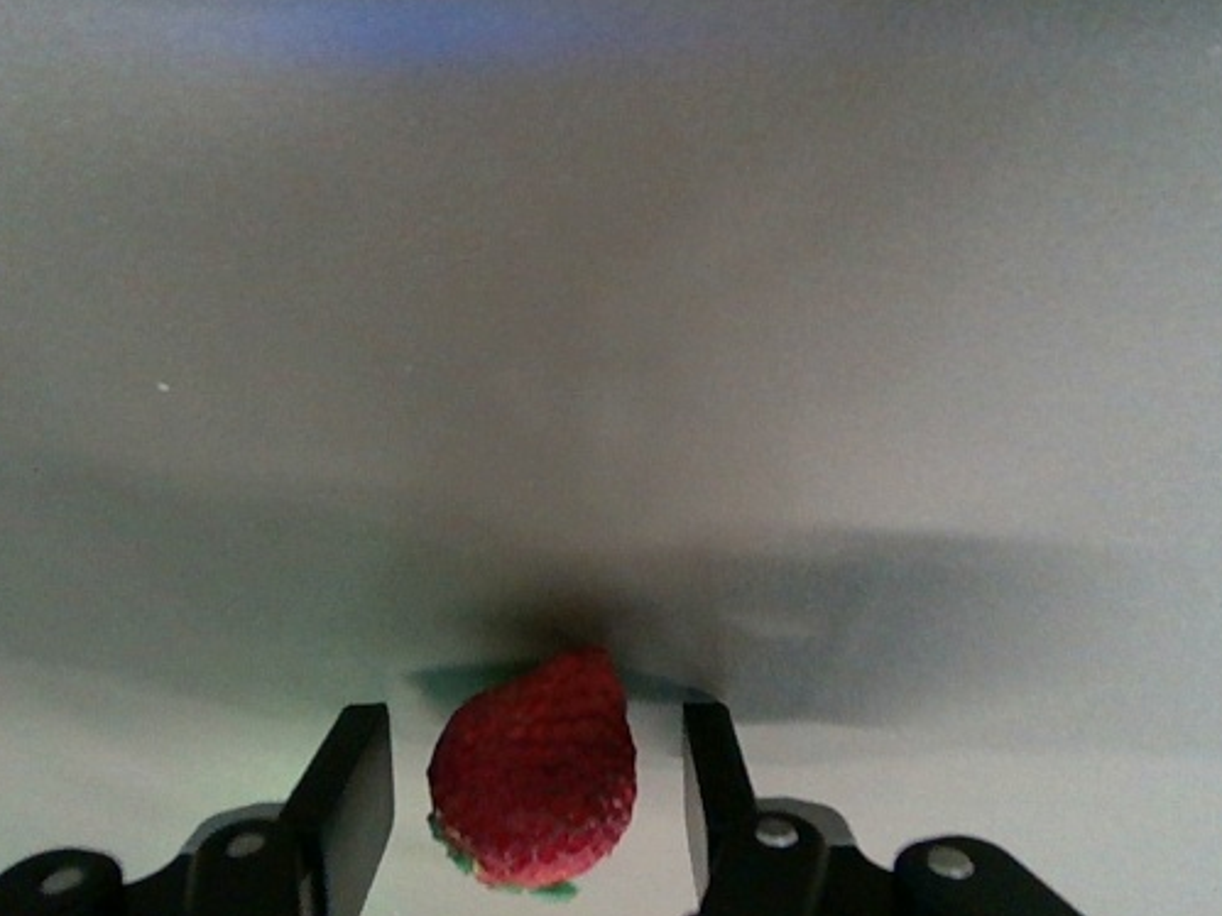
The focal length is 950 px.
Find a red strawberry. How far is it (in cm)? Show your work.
Pixel: (535, 758)
Endpoints: (435, 829), (631, 734)
Size in the image = sqrt((631 - 435)^2 + (829 - 734)^2) = 218 px
Actual size: about 3.3 cm
Distance = focal length * actual size / size in the image = 950 * 3.3 / 218 = 14.4 cm
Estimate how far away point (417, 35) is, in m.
0.089
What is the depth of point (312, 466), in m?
0.128
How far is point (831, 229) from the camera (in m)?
0.096
